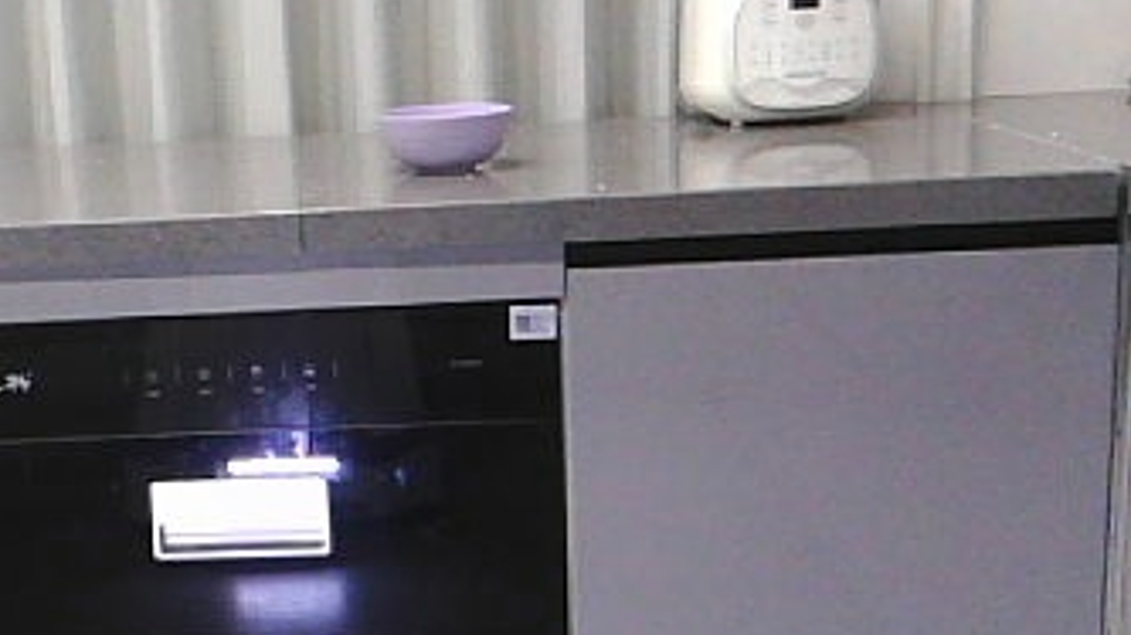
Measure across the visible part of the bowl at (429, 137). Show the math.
Physical size ≈ 10.9 cm
Edges: (385, 137), (500, 137)
Size in the image = 500 - 385 = 115 px
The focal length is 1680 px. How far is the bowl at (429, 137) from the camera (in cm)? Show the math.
Distance from the camera = focal length · physical size / size in the image = 1680 · 10.9 / 115 = 159.2 cm
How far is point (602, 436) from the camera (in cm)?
148.6
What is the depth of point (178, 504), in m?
1.530
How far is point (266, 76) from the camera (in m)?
2.053
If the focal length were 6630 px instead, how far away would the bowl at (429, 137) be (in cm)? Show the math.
Distance from the camera = focal length · physical size / size in the image = 6630 · 10.9 / 115 = 628.4 cm
